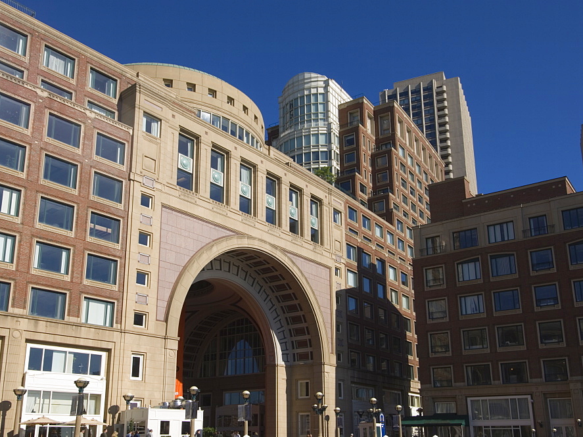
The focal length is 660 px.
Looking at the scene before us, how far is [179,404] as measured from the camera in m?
45.5

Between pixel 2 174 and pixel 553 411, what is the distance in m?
54.7

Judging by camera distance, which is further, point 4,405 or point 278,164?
point 278,164

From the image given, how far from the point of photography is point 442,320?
245 feet

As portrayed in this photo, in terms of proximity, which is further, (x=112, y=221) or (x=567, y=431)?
(x=567, y=431)

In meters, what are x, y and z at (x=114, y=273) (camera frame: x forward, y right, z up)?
(49.71, -13.35, -4.12)

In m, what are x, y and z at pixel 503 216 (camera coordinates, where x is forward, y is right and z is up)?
(74.24, 23.62, 0.22)

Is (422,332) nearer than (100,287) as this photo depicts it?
No

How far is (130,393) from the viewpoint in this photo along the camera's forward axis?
47750 millimetres

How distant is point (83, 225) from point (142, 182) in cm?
712

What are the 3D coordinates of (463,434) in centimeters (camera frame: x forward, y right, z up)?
(6791, 1755, -2205)

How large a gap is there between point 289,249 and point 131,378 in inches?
1002

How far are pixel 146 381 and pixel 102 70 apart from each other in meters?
26.2

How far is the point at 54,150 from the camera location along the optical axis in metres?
48.2

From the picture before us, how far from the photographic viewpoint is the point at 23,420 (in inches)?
1644

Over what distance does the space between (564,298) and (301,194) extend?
29361 millimetres

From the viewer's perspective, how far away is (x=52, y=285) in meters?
45.3

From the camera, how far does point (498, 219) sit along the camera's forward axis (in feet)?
244

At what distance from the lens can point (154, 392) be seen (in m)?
49.3

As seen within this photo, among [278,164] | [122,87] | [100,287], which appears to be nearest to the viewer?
[100,287]

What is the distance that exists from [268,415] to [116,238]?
94.7 ft

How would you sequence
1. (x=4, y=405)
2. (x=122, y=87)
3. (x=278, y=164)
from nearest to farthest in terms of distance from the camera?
(x=4, y=405) → (x=122, y=87) → (x=278, y=164)

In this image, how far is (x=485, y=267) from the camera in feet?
241
